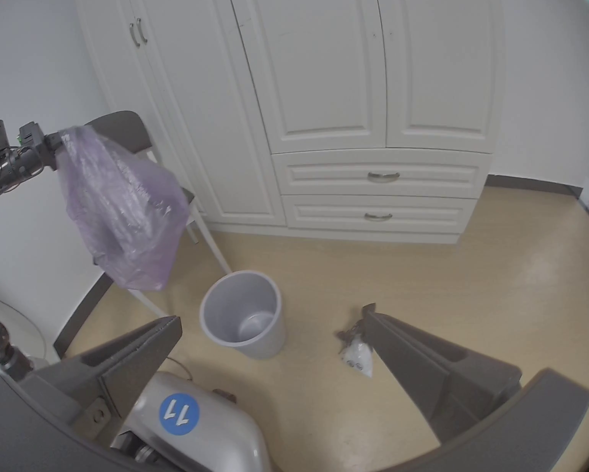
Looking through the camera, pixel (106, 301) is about 81 cm away.
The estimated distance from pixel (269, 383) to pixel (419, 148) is 88 cm.
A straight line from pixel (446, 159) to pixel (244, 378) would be 97 cm long.
